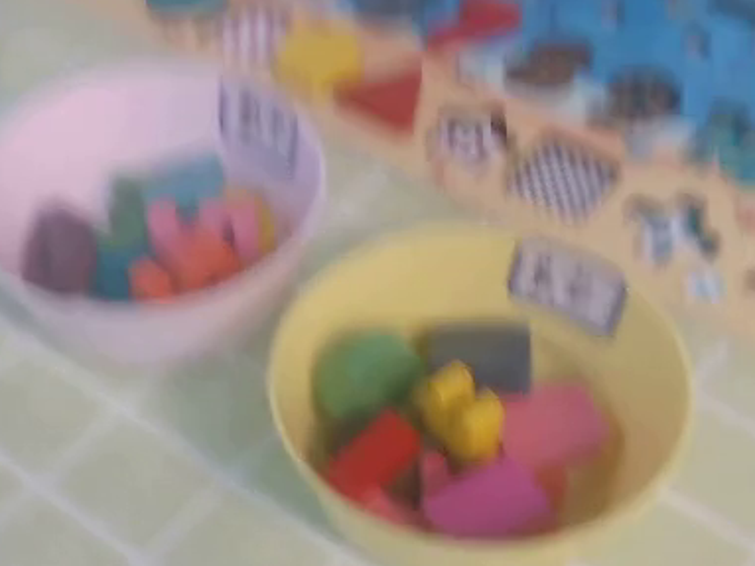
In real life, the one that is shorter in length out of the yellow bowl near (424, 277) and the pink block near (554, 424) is the pink block.
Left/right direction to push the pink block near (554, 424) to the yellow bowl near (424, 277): left.
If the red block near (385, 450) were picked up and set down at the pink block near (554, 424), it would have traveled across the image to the right.
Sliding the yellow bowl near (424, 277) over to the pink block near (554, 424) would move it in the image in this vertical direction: down.
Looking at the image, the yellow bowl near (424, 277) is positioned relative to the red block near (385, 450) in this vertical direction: up.
